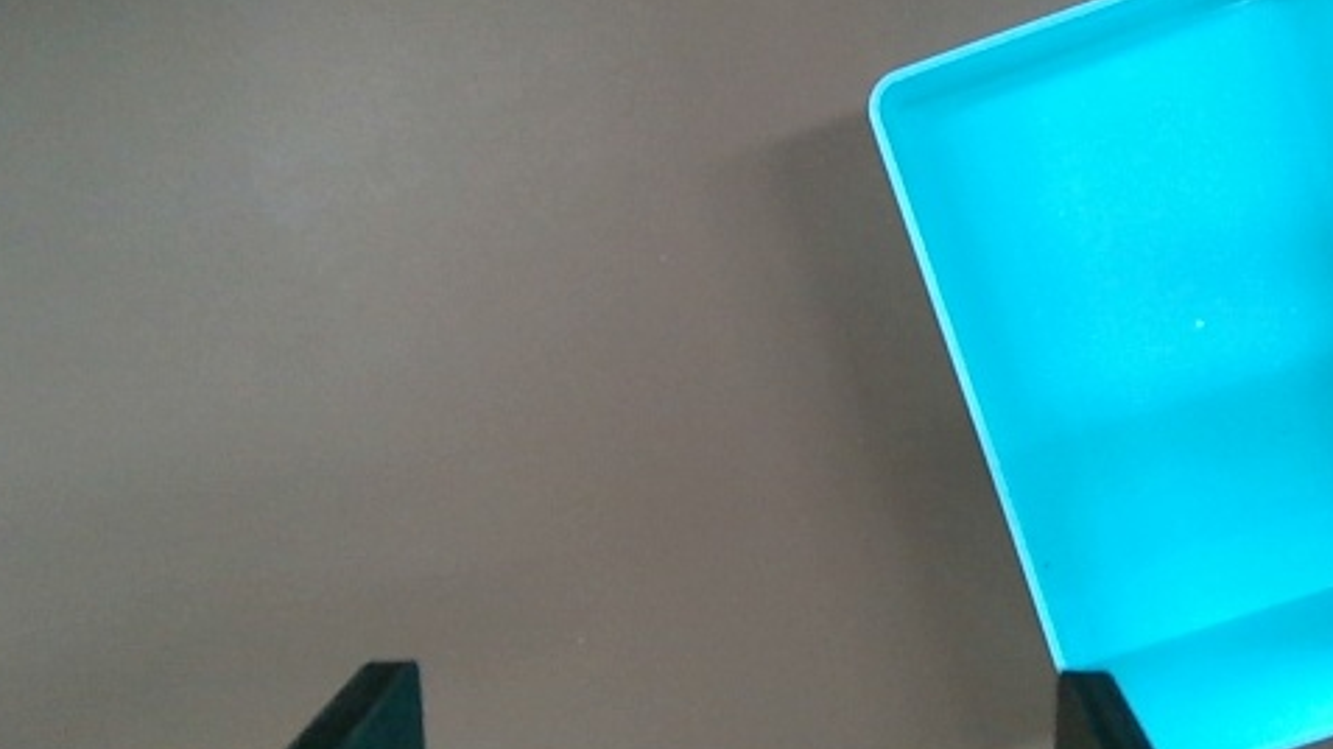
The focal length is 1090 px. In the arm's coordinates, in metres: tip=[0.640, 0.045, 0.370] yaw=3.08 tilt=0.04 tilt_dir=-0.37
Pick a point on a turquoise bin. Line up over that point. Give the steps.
Turquoise bin: at (1233, 224)
Where the gripper would land: (822, 344)
Offset right in the image ~ 0.199 m
Offset up in the image ~ 0.056 m
Image right, in the arm's axes = (cos(yaw), sin(yaw)) = (cos(3.08), sin(3.08)) = (-0.998, 0.062)
Image up, in the arm's axes = (-sin(yaw), cos(yaw)) = (-0.062, -0.998)
Move = offset right * image right + offset up * image up = 0.199 * (-0.998, 0.062) + 0.056 * (-0.062, -0.998) = (-0.202, -0.044) m
Goal = tip + move = (0.640, 0.045) + (-0.202, -0.044) = (0.438, 0.001) m
Length of the move = sqrt((-0.202)**2 + (-0.044)**2) = 0.207 m
Lined up before moving (within 0.02 m)? 0.207 >= 0.02, so no
